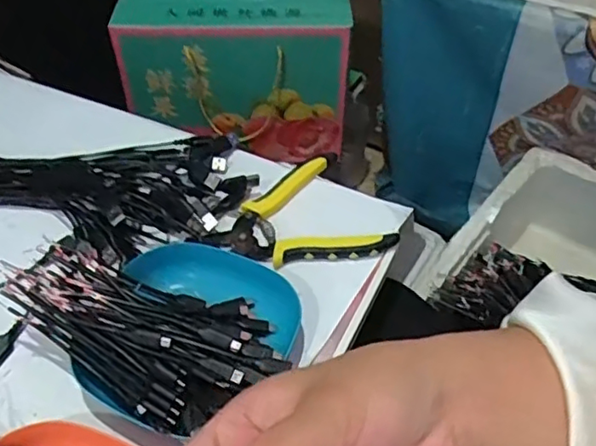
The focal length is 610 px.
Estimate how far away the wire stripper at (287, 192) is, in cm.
50.5
